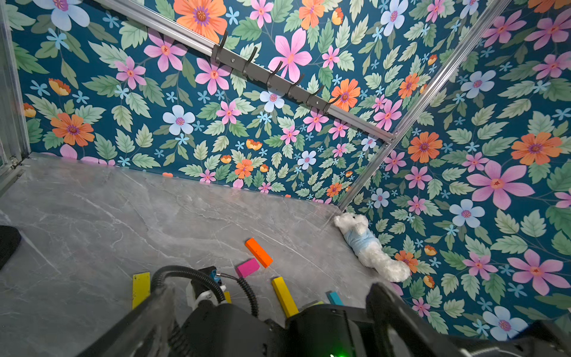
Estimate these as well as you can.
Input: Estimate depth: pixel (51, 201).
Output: 439 mm
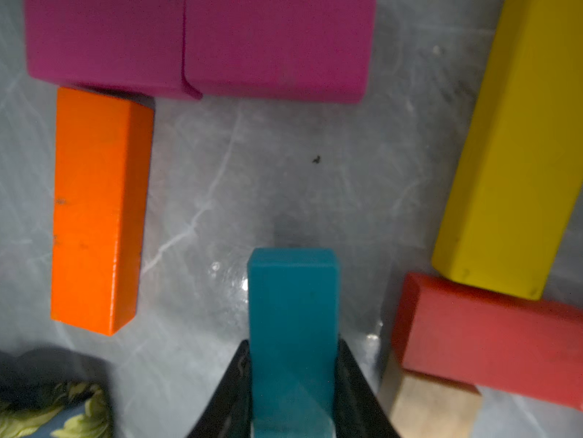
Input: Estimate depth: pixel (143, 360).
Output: 117 mm
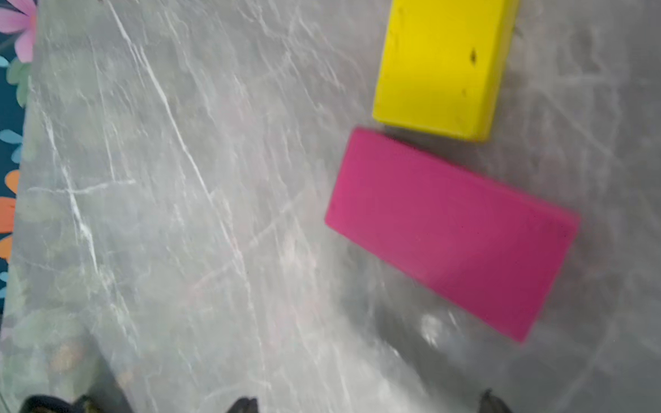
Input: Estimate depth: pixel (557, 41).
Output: 88 mm
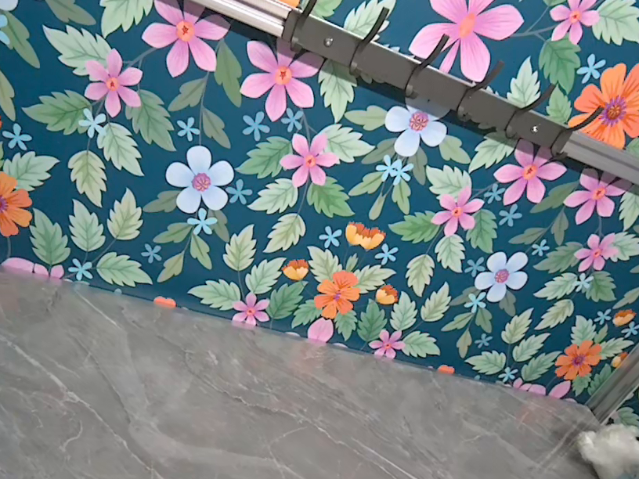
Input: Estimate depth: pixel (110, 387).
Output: 582 mm
